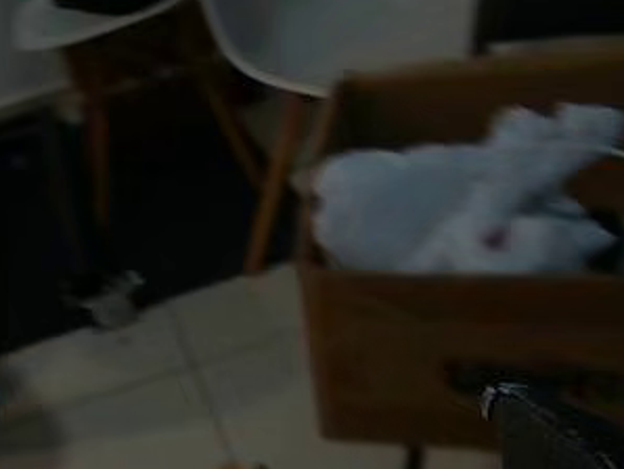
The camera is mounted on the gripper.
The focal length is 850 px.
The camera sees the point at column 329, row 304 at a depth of 59.0 centimeters.
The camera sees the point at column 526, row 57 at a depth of 80.2 centimeters.
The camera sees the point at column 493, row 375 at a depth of 60.0 centimeters.
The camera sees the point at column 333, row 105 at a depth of 77.9 centimeters.
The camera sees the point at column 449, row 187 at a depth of 61.5 centimeters.
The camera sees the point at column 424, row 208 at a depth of 60.7 centimeters.
